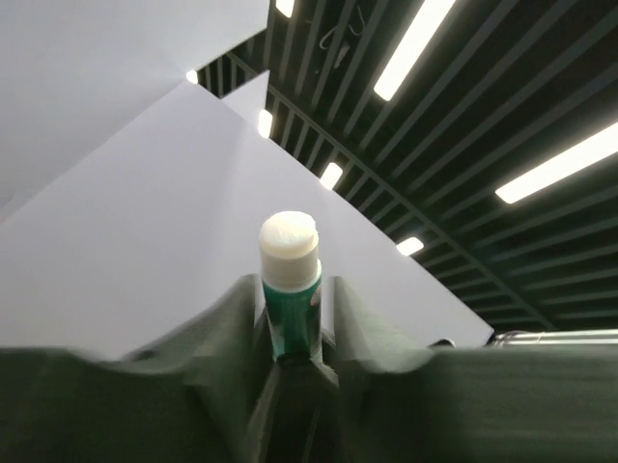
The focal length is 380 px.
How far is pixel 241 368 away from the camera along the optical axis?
0.334 ft

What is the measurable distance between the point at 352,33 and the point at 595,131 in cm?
129.0

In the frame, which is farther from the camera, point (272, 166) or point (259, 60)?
point (259, 60)

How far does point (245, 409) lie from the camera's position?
0.354 feet

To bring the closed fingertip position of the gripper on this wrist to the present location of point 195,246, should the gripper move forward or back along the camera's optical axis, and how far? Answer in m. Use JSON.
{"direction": "forward", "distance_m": 0.691}

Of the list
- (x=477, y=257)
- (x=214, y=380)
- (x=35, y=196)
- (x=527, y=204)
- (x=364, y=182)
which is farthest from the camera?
(x=364, y=182)

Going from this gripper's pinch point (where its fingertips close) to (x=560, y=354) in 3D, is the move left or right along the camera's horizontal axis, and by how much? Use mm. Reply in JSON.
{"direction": "right", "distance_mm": 29}

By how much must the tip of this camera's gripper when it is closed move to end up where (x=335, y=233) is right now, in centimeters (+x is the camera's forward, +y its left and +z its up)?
(74.5, -6.1, 2.4)

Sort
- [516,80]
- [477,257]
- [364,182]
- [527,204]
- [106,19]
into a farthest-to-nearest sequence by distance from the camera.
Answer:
[364,182]
[477,257]
[527,204]
[516,80]
[106,19]

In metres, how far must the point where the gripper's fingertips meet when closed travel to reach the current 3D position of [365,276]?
0.747

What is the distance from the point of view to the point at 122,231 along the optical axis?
825mm

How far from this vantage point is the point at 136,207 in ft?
2.766

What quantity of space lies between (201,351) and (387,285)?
32.94 inches

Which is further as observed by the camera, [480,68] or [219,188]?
[480,68]

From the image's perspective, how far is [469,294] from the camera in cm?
319.4

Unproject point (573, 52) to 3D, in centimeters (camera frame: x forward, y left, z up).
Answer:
(145.2, -101.2, 71.3)

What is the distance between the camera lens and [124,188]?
850 millimetres

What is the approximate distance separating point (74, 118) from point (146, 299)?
400 millimetres

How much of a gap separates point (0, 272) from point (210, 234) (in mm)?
427

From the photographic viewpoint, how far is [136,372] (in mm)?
42

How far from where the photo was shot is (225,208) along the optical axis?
87.1cm

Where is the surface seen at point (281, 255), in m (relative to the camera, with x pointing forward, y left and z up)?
(0.113, 0.009, -0.006)

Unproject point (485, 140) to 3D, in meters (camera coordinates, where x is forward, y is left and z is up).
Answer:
(2.059, -0.946, 0.524)

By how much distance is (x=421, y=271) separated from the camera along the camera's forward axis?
907 millimetres

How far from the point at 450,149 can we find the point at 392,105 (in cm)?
43.1

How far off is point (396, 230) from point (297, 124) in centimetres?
120.1

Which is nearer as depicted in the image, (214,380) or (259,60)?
(214,380)
